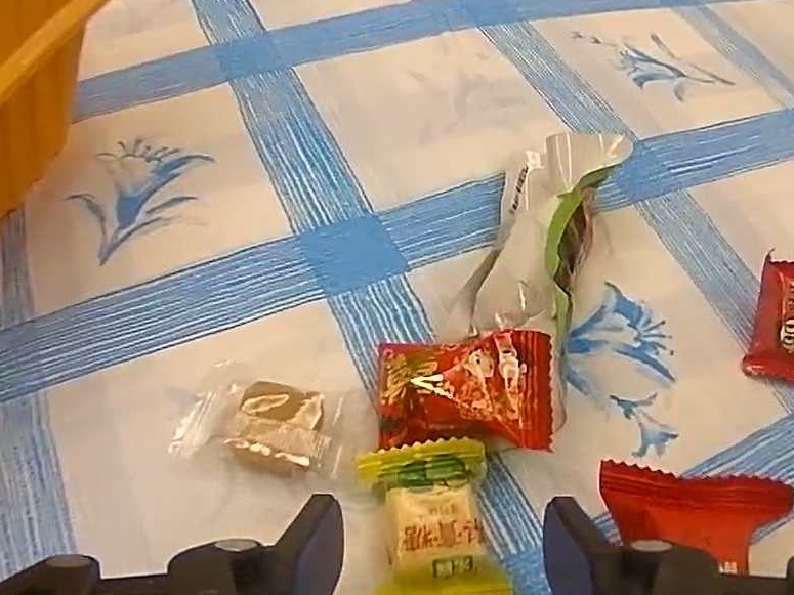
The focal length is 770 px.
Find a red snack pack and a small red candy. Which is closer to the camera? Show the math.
Red snack pack: at (466, 395), depth: about 18.5 cm
Small red candy: at (791, 324), depth: about 21.8 cm
Depths: 18.5 < 21.8
Closer: red snack pack
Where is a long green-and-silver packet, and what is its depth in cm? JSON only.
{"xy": [548, 221], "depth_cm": 21.7}
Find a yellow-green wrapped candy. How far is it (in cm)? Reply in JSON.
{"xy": [435, 539], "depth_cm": 17.4}
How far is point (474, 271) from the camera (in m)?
0.23
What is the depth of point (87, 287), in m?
0.22
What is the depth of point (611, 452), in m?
0.20
